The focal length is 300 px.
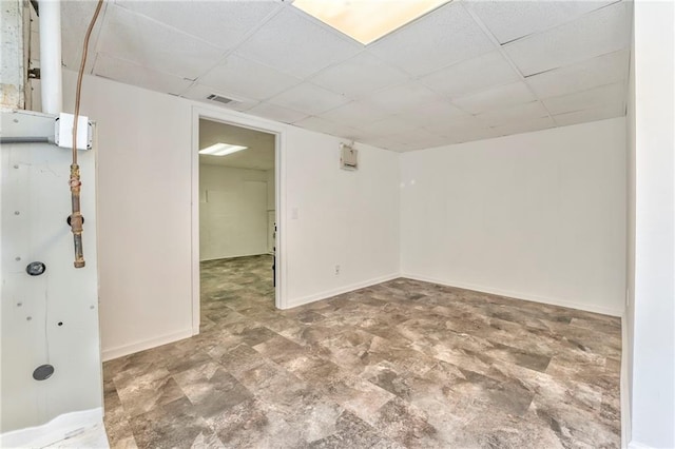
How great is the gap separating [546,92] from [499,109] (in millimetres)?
493

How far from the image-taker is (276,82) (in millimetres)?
2598

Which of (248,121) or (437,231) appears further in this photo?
(437,231)

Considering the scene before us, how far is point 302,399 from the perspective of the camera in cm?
199

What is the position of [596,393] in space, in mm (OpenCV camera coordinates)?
(1732, 1132, 2020)

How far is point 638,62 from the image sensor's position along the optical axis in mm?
1397

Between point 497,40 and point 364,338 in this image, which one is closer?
point 497,40

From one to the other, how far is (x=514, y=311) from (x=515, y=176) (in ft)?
6.15

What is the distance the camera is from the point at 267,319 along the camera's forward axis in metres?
3.46

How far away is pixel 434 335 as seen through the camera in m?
2.98

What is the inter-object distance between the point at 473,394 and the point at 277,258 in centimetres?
257

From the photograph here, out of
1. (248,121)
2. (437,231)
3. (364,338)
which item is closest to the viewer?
(364,338)

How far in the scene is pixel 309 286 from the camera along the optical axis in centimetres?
416

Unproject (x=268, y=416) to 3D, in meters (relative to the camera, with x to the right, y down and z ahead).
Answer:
(-0.42, 1.17, 1.83)

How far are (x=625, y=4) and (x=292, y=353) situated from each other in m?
3.19

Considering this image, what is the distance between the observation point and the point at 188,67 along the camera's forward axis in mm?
2318

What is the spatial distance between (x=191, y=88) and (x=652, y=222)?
326 cm

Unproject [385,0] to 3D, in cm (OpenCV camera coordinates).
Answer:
(27, -125, 169)

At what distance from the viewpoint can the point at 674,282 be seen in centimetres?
132

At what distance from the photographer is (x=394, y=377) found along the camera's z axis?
2.24m

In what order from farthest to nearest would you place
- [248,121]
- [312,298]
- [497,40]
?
[312,298] > [248,121] > [497,40]

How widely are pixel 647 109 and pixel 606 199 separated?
9.41ft
